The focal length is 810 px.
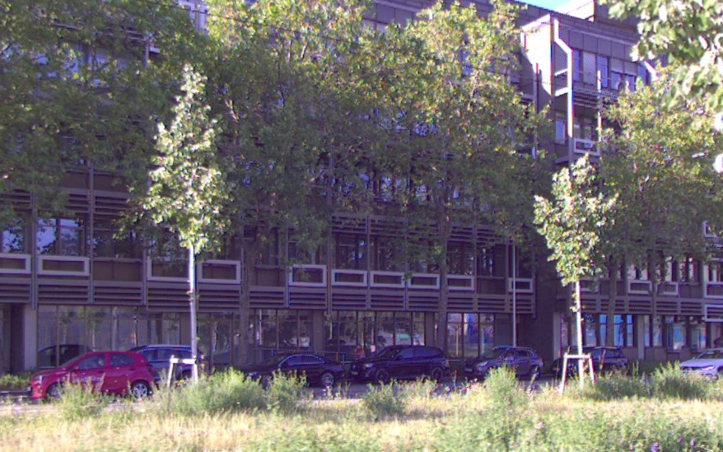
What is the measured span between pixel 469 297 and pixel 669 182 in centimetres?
1336

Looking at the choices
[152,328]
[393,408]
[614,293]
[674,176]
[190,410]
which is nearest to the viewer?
[190,410]

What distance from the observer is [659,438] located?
664 centimetres

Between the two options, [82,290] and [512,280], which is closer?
[82,290]

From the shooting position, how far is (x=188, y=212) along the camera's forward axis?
14.7 metres

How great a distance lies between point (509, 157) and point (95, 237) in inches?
813

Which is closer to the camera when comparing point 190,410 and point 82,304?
point 190,410

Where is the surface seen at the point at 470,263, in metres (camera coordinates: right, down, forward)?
(6.48, 2.19, 48.72)

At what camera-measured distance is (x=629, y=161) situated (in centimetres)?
4508

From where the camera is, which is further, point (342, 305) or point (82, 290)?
point (342, 305)

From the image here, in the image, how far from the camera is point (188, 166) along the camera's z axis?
49.8 feet

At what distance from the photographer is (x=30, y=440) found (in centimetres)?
980

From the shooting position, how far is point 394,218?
39514 mm

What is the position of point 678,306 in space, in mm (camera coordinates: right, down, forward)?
(21080, 5212, 54543)

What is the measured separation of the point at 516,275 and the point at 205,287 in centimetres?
2036

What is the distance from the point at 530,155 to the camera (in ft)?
143

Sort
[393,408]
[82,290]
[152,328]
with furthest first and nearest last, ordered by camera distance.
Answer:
[152,328]
[82,290]
[393,408]

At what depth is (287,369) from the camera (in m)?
15.2

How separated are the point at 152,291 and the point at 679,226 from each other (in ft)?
87.2

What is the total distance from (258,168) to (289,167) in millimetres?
1395

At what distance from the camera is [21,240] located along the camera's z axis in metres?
36.9

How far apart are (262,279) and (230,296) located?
263cm

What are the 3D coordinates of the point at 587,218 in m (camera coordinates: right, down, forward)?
(5.44, -0.15, 19.90)
